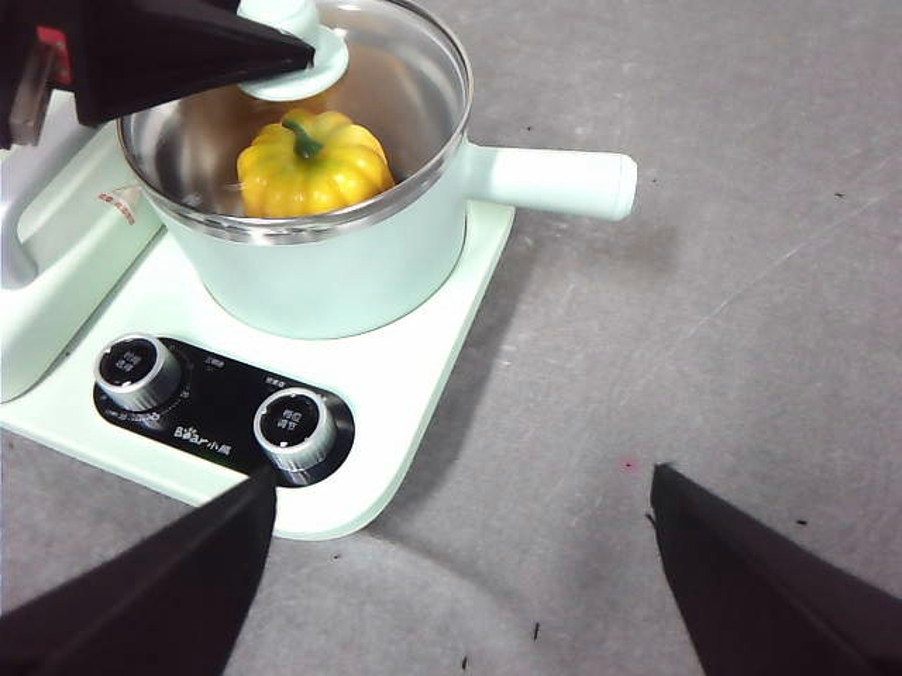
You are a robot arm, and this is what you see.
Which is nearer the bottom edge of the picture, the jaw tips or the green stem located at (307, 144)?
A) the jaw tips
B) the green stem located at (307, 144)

A

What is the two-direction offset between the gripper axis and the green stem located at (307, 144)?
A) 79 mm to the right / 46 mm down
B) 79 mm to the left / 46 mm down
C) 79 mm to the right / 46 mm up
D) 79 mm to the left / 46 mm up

D

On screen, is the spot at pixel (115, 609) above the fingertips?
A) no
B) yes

A

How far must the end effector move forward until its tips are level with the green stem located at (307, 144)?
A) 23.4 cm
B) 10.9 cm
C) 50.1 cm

A

